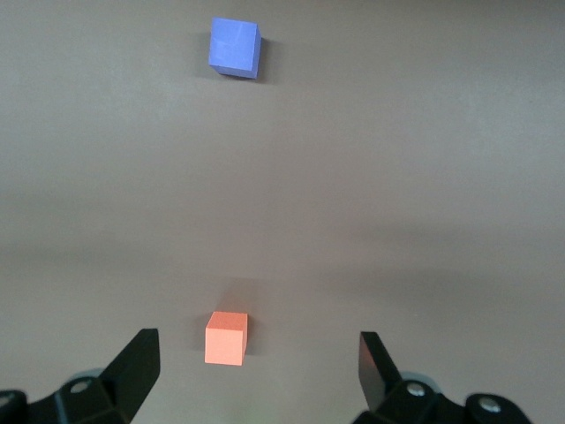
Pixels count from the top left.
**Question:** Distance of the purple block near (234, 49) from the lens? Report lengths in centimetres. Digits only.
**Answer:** 45

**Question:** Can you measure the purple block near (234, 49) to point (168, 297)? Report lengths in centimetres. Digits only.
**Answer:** 41

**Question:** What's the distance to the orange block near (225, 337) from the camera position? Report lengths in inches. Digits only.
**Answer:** 21

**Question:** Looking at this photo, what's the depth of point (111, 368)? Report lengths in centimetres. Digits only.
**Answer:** 12

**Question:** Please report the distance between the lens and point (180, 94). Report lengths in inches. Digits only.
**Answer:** 21

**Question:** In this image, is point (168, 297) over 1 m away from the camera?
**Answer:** no

